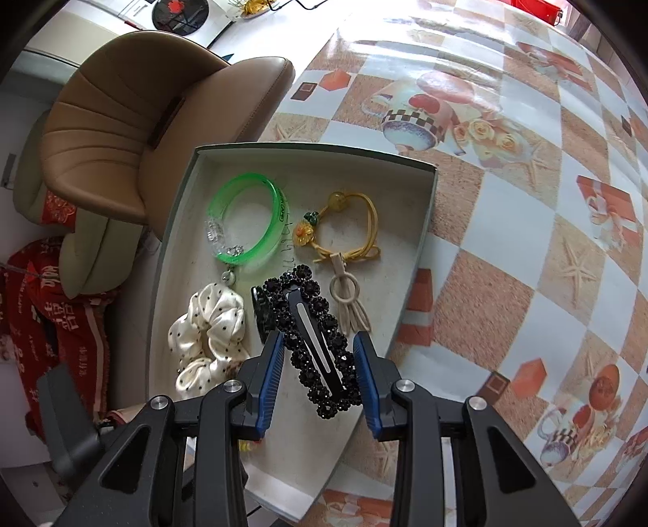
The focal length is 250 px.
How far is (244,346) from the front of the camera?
7.63 inches

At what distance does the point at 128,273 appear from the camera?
109.0 cm

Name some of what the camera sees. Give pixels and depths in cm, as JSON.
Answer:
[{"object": "tan padded chair", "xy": [134, 118], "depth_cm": 47.9}, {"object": "black beaded snap hair clip", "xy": [314, 337], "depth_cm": 11.9}]

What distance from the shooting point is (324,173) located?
0.17m

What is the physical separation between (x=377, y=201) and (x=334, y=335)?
0.315ft

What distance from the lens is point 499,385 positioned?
5.03 inches

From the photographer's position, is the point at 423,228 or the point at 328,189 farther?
the point at 328,189

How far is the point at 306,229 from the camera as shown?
0.567 ft

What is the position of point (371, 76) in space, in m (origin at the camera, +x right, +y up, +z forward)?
(0.050, 0.187, 0.172)

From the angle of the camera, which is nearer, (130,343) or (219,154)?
(219,154)

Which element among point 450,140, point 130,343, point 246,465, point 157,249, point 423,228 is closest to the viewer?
point 423,228

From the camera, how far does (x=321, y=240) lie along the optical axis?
176 mm

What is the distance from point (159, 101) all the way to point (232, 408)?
2.760 feet

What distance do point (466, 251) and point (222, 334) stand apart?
0.19m

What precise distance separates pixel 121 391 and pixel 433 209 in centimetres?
217.4

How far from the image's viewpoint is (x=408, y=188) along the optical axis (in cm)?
15.1

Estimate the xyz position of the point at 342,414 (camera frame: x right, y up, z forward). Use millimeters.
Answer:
(18, -102, 165)

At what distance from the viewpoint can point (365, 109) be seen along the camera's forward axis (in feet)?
0.57
